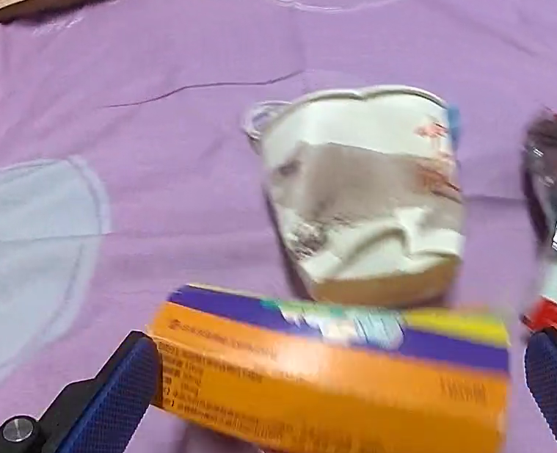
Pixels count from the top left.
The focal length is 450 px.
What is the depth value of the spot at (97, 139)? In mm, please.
266
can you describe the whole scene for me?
a gripper is reaching over a purple cloth, with an orange and purple carton between its fingers. just behind the carton is a crumpled white and grey paper cup. something dark with a red and white part is partly in view at the right edge.
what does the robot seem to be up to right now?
picking up or moving an item
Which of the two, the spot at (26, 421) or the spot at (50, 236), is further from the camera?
spot at (50, 236)
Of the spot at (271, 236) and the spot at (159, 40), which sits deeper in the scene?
spot at (159, 40)
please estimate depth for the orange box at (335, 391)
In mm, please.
104
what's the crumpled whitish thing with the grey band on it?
it looks like a crushed paper cup.
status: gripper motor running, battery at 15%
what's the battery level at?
15%
